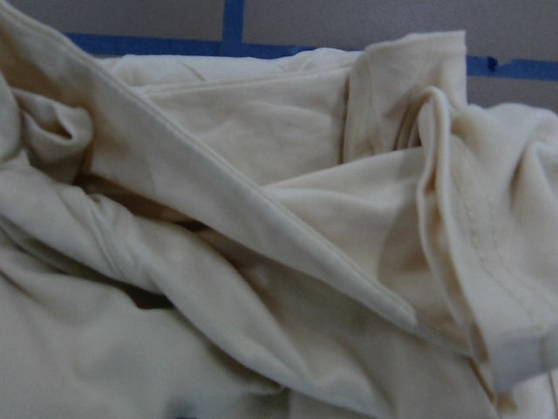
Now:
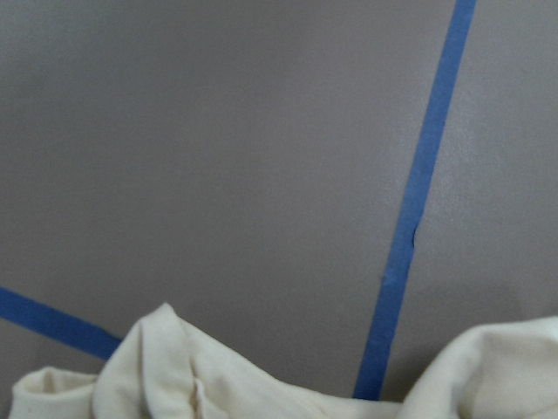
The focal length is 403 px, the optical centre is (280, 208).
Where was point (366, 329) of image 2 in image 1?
out of view
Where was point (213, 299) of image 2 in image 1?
out of view
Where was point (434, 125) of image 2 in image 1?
out of view
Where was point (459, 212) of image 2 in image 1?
out of view
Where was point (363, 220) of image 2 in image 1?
out of view
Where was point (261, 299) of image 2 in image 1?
out of view
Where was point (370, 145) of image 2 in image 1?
out of view
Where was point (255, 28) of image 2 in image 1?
out of view
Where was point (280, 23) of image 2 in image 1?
out of view
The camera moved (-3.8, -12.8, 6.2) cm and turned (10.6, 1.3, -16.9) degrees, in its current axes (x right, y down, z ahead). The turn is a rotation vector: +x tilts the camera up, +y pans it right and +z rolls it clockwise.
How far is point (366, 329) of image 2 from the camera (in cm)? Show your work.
In image 1: out of view, so can't triangulate
Depth by eye ≈ 15.7 cm
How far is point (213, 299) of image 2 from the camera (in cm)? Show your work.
In image 1: out of view, so can't triangulate
Depth by eye ≈ 15.6 cm
